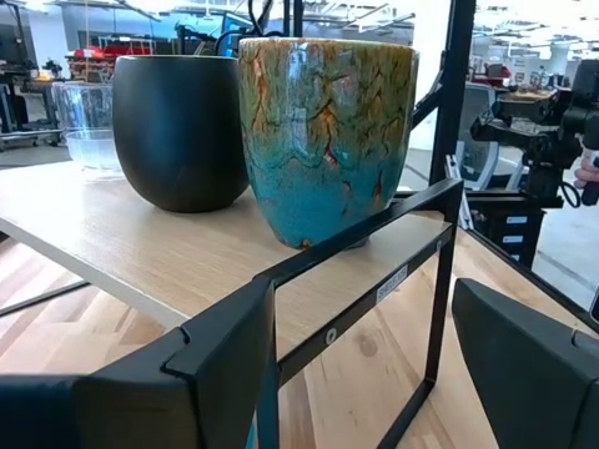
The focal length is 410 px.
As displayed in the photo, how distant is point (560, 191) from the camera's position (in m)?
0.846

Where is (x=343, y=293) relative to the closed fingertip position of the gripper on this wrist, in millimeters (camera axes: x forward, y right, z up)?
(87, 2, -14)

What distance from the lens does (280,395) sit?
0.324 metres

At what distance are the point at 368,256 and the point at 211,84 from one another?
0.487ft

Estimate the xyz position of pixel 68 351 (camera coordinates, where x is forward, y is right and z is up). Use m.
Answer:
(0.375, -0.205, -0.113)

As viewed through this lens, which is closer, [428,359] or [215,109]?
[215,109]

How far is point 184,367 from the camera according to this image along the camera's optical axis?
0.063 m

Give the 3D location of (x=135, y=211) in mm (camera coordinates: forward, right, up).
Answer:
(304, -118, 9)

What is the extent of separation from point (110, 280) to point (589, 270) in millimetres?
2791

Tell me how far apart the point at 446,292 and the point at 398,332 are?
0.378ft

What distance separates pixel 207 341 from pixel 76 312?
1.396ft

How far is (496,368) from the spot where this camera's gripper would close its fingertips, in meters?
0.037

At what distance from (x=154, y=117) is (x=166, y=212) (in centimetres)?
7.0

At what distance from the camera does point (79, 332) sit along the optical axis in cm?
40.4

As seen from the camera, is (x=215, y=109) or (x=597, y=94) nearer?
(x=215, y=109)

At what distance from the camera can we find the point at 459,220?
713mm

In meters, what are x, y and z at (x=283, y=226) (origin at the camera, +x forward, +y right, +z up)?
(0.238, -0.009, -0.001)

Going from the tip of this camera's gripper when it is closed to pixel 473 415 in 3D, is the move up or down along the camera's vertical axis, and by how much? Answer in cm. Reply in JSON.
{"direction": "down", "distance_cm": 13.0}

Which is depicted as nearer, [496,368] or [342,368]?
[496,368]

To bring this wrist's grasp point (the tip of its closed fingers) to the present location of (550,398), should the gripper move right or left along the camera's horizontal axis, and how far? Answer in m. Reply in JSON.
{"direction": "right", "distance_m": 0.021}

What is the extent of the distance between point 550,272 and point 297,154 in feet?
8.345

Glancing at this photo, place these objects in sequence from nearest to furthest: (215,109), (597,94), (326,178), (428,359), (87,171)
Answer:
(326,178), (215,109), (428,359), (87,171), (597,94)

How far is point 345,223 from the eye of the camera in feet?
0.731

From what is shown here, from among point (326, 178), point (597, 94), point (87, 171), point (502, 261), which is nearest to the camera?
point (326, 178)

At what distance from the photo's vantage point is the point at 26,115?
14.355ft

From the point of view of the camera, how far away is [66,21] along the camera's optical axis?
420.0 centimetres

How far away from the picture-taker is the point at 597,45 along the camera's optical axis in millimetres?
3676
